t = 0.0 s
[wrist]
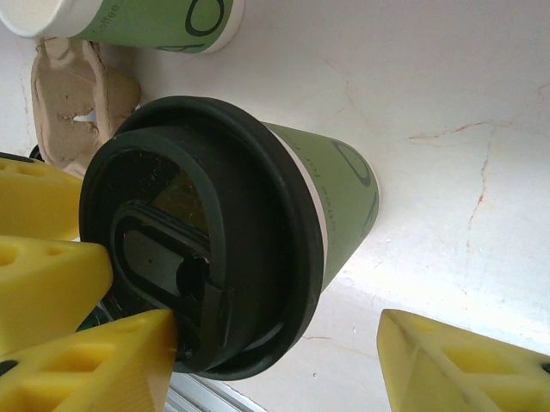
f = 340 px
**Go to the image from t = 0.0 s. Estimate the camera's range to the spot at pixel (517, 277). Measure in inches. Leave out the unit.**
6.1

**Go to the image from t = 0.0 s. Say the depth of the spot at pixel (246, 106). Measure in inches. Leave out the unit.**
8.7

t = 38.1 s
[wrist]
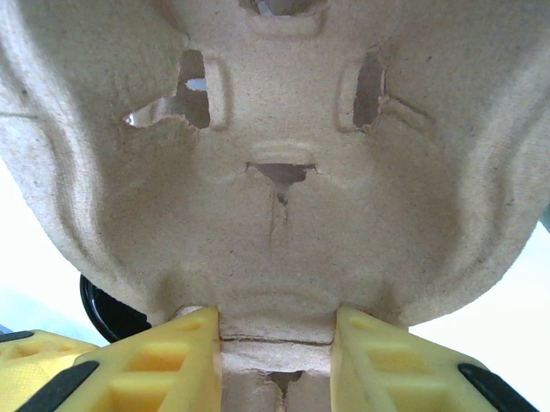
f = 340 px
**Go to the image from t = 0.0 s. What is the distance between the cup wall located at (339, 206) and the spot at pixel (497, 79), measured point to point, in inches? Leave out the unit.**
3.9

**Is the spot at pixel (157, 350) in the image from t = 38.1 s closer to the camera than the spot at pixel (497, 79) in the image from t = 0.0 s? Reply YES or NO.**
YES

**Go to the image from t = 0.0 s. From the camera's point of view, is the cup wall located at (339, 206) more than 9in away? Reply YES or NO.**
NO

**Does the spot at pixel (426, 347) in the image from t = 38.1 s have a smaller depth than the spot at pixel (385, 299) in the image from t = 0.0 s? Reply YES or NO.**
YES

